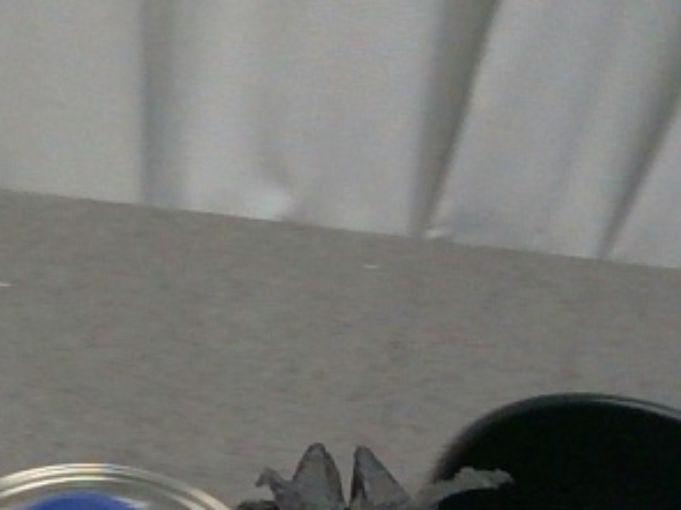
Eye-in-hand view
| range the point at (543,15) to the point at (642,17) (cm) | 6.8 |
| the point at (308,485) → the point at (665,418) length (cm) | 32.6 |
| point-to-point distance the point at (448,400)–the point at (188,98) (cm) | 26.1 |
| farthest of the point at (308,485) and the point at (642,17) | point at (642,17) |
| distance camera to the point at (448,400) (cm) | 51.2 |
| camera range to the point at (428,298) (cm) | 59.0 |
